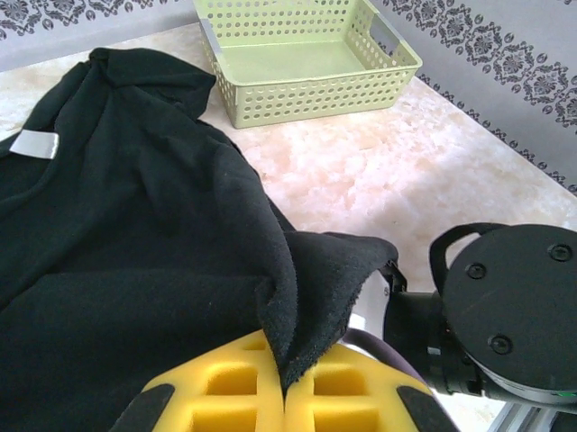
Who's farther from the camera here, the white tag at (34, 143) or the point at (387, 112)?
The point at (387, 112) is deeper.
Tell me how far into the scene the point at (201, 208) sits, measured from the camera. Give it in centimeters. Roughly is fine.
Approximately 37 centimeters.
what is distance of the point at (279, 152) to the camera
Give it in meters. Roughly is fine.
Its depth is about 0.48 meters.
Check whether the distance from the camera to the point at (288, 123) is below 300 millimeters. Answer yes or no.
no
